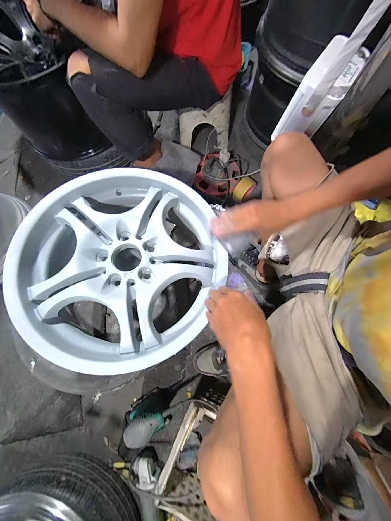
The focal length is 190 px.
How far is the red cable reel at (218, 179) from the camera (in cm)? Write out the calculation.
Edge pixels: (195, 175), (241, 175)
Real size: about 19.9 cm
Size in pixels = 241 - 195 = 46 px
Distance = focal length * real size / size in pixels = 190 * 19.9 / 46 = 82.2 cm
